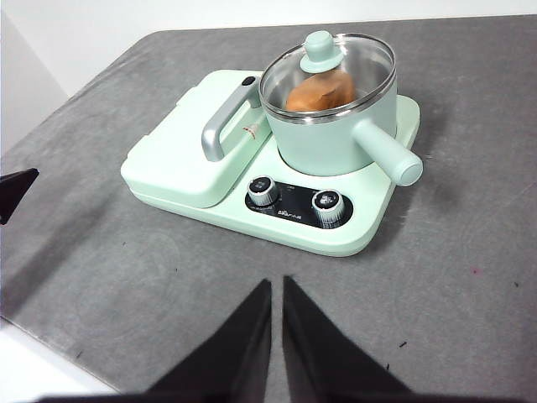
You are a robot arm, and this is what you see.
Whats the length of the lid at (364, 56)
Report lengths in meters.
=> 0.154m
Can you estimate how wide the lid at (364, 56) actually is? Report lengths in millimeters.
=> 90mm
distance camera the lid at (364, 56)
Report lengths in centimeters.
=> 44.8cm
